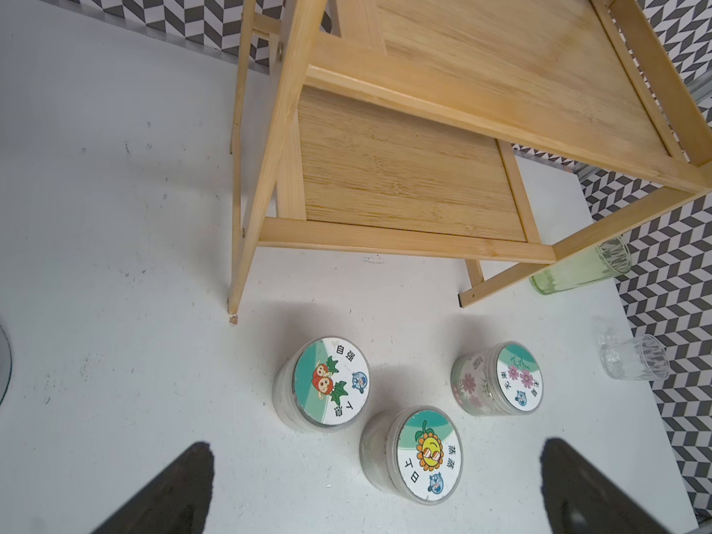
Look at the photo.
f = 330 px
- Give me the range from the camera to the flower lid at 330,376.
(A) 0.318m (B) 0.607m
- (A) 0.318m
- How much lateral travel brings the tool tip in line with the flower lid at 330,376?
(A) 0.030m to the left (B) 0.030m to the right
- (A) 0.030m to the left
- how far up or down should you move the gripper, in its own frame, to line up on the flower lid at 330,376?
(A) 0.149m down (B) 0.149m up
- (A) 0.149m down
